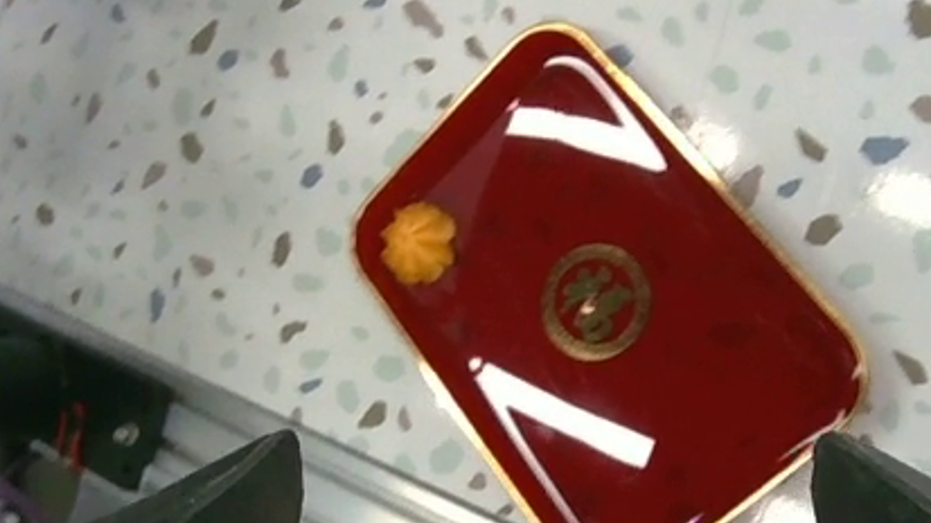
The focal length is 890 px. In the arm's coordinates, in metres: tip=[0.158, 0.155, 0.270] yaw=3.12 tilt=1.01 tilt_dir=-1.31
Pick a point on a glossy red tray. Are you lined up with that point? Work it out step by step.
Glossy red tray: at (627, 348)
Going straight down, the gripper lands at: (800, 434)
Error right in the image ≈ -0.080 m
Error up in the image ≈ 0.039 m
Image right, in the arm's axes = (cos(yaw), sin(yaw)) = (cos(3.12), sin(3.12)) = (-1.000, 0.022)
Image up, in the arm's axes = (-sin(yaw), cos(yaw)) = (-0.022, -1.000)
Move = error right · image right + error up · image up = -0.080 · (-1.000, 0.022) + 0.039 · (-0.022, -1.000) = (0.079, -0.041) m
Target = tip + move = (0.158, 0.155) + (0.079, -0.041) = (0.237, 0.114) m
Length of the move = √(0.079² + (-0.041)²) = 0.089 m
Lined up (within 0.02 m)? 0.089 ≥ 0.02, so no
